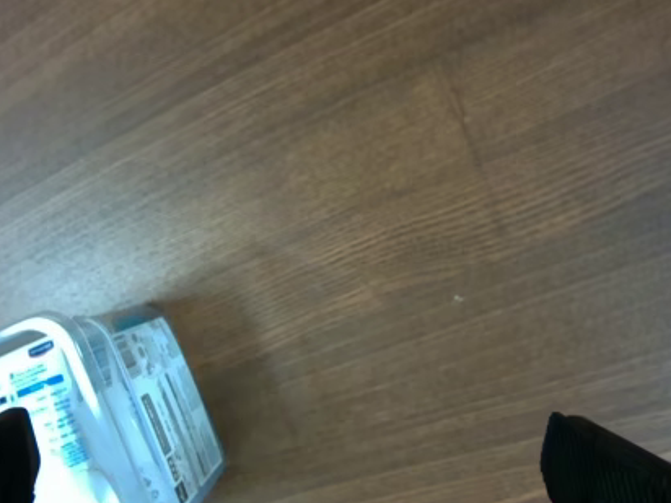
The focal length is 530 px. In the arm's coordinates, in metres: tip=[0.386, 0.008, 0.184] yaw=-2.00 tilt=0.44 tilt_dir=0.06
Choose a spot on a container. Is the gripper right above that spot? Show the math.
Container: pixel (96, 373)
Where the gripper would land: (385, 293)
Gap right in the image ≈ -0.124 m
Gap up in the image ≈ -0.030 m
Image right, in the arm's axes = (cos(yaw), sin(yaw)) = (cos(-2.00), sin(-2.00)) = (-0.416, -0.909)
Image up, in the arm's axes = (-sin(yaw), cos(yaw)) = (0.909, -0.416)
Move = gap right * image right + gap up * image up = -0.124 * (-0.416, -0.909) + (-0.030) * (0.909, -0.416) = (0.024, 0.125) m
Goal = tip + move = (0.386, 0.008) + (0.024, 0.125) = (0.410, 0.133) m
Length of the move = sqrt(0.024^2 + 0.125^2) = 0.127 m
Lined up (within 0.02 m)? 0.127 >= 0.02, so no
